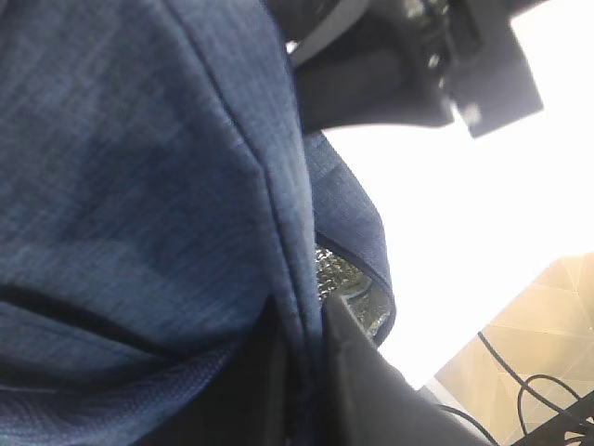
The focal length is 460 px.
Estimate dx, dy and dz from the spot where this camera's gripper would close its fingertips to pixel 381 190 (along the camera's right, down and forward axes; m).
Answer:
(0.065, -0.045, 0.241)

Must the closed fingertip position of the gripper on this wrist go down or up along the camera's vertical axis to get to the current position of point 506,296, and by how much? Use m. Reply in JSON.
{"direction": "down", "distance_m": 0.049}

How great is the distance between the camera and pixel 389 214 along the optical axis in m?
0.364

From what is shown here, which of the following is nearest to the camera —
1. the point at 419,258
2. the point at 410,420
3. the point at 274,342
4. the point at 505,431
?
the point at 410,420

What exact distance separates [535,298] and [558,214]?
118.4 centimetres

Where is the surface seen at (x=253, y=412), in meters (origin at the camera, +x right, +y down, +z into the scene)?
(-0.007, 0.031, 0.069)

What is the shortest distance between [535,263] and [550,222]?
41mm

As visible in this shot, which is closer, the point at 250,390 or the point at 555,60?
the point at 250,390

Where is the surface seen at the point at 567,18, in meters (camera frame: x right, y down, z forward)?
(0.248, -0.173, 0.421)

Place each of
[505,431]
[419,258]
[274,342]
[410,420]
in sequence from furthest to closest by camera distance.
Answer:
[505,431] > [419,258] > [274,342] > [410,420]

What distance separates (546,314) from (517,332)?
13.0 cm

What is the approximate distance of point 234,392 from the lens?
7.6 cm

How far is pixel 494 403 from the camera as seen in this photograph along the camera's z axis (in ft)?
4.698

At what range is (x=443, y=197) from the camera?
1.255 feet

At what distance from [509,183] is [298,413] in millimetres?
371

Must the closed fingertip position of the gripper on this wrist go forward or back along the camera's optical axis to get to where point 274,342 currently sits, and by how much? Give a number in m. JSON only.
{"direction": "back", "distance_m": 0.028}

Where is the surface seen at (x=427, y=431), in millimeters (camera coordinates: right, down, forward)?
(18, 31, 63)

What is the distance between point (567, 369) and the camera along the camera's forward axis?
5.089ft

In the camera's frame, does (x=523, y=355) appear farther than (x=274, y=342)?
Yes

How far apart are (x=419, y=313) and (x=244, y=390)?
1.085ft

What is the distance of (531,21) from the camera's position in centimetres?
40.6

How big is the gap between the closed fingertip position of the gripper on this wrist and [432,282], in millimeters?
288

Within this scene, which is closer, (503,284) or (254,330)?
(254,330)

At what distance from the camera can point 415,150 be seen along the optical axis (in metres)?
0.369

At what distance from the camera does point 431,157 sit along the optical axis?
37.5 centimetres

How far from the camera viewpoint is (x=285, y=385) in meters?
0.089

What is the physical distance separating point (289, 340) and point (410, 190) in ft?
0.965
